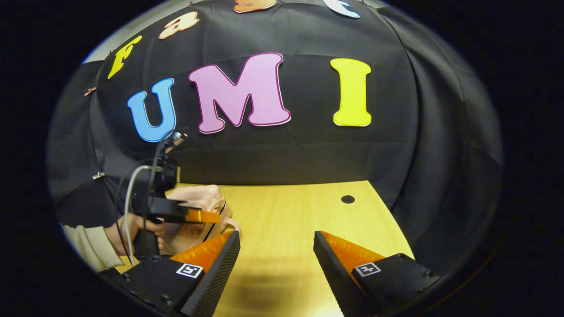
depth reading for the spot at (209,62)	43.7cm
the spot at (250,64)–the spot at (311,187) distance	62.1cm
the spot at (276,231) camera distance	44.1cm
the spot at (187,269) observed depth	5.5cm
